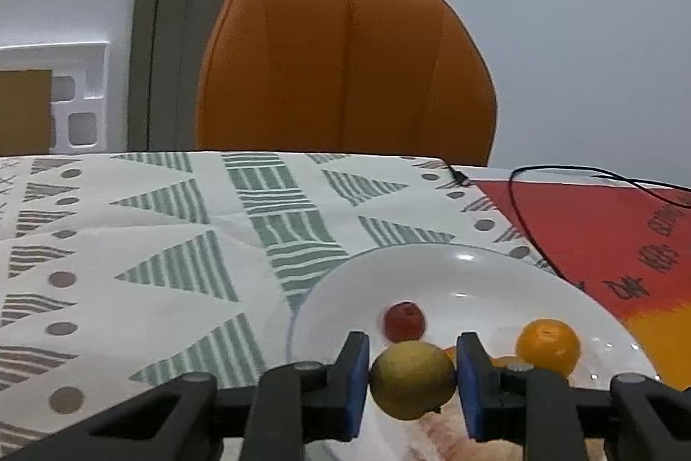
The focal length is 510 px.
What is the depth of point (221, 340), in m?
0.259
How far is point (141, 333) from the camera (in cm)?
24.4
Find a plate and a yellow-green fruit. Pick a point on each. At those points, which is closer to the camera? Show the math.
Plate: at (464, 290), depth: about 32.2 cm
Yellow-green fruit: at (411, 379), depth: about 12.9 cm
Compare the depths: 12.9 < 32.2
Closer: yellow-green fruit
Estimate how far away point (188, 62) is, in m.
1.434
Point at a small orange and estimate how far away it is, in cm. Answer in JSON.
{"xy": [548, 342], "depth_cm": 27.5}
